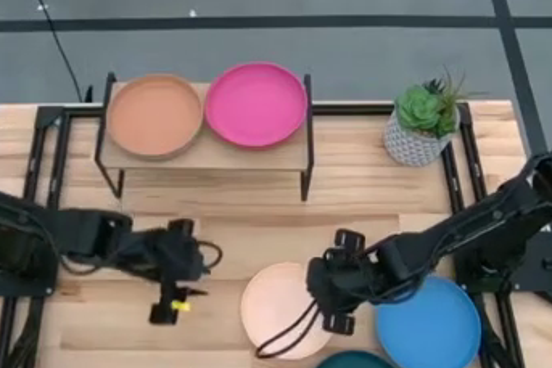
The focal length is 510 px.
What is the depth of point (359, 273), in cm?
76.8
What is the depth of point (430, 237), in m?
0.719
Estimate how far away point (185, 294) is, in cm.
84.0
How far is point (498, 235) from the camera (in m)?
0.883
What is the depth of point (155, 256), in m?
0.723
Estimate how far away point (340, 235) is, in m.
0.910
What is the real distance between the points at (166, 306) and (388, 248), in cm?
35.5
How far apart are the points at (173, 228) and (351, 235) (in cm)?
31.4
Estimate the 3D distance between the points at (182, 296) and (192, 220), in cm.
12.8
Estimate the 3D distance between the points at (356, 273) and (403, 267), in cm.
7.8
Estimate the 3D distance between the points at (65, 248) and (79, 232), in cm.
3.0
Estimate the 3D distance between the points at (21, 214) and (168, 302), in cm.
26.0
